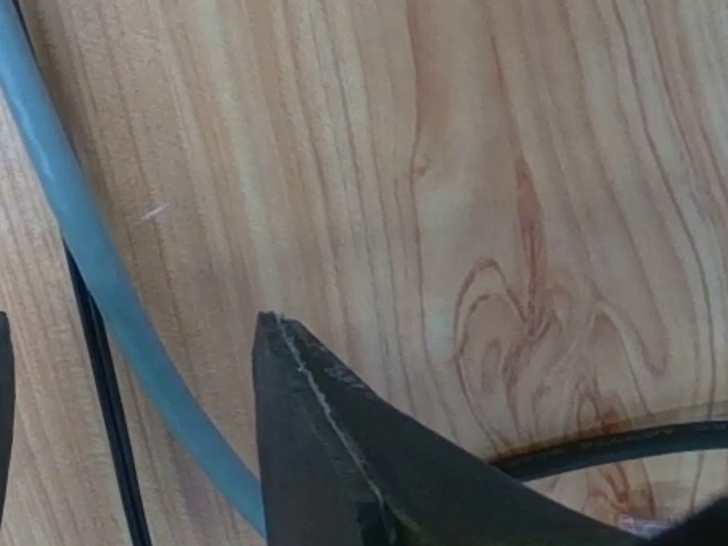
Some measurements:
[request] Is pixel (666, 143) in excess of 8.2 cm from the lens?
[reply] Yes.
[request] Let me know the depth of pixel (516, 426). Answer in cm.
[reply] ~18.7 cm.
[request] For this image, determine the depth of pixel (222, 145). Answer in cm.
[reply] ~15.9 cm.
[request] the depth at pixel (40, 254), in cm?
[reply] ~16.3 cm.
[request] How far off is pixel (405, 365) from whoever took this picture, in cm?
[reply] ~17.9 cm.
